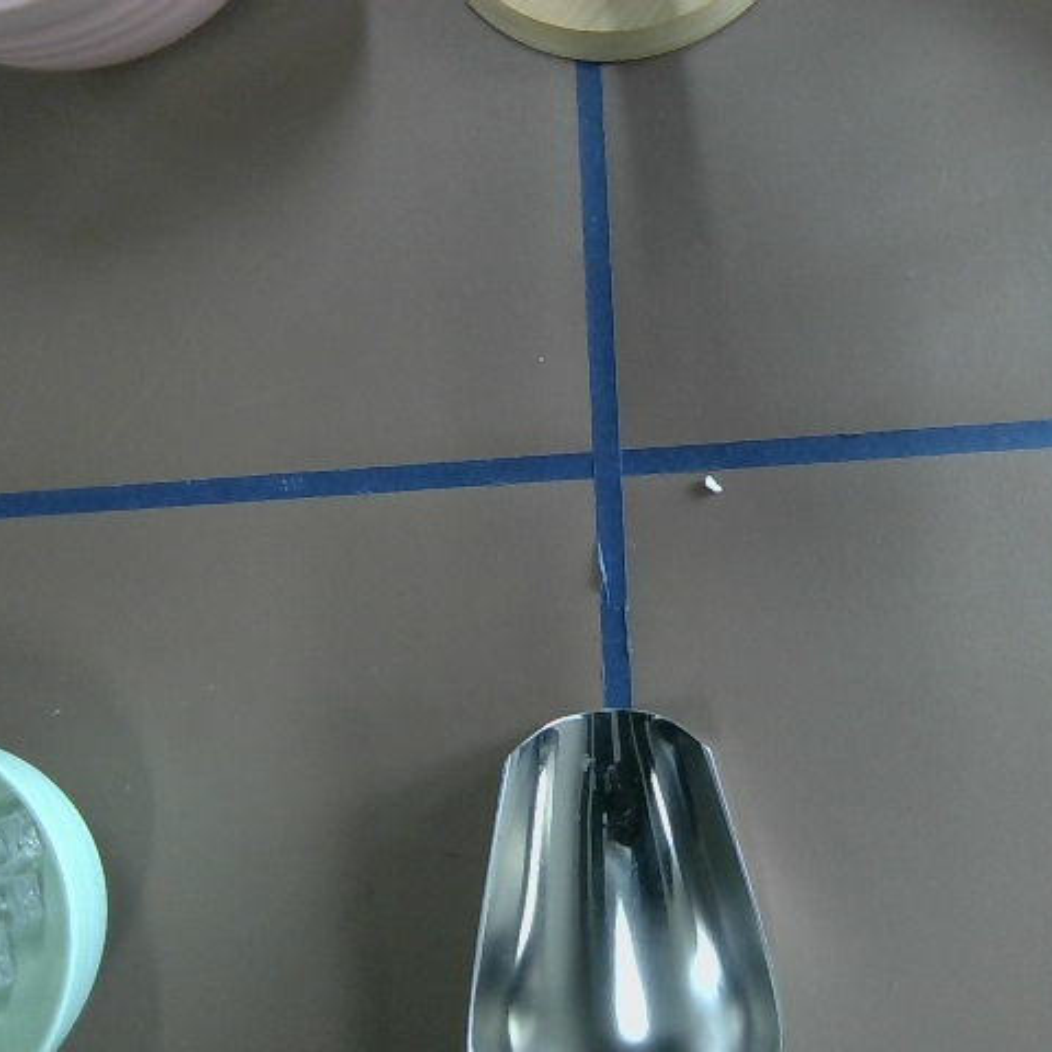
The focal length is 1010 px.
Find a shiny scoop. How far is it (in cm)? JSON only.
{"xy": [627, 899], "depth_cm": 33.2}
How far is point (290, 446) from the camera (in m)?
0.388
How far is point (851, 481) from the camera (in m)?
0.364
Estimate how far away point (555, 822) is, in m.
0.342
